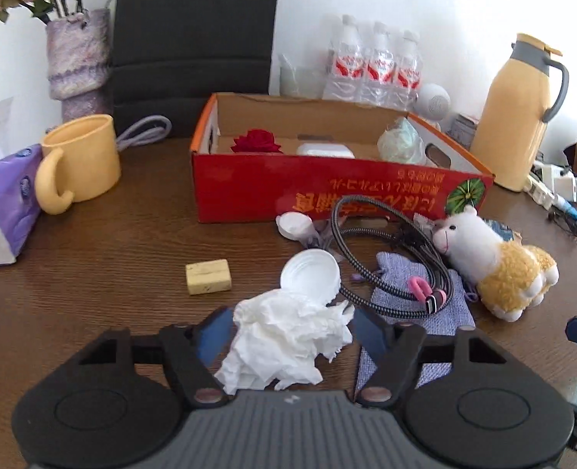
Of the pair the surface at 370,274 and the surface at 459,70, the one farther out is the surface at 459,70.
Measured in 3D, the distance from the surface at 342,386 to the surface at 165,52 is 18 inches.
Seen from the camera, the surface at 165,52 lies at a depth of 13 inches.
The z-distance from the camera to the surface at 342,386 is 6 inches.
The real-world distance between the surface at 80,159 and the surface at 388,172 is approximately 12 inches.
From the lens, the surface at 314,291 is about 7 inches away.
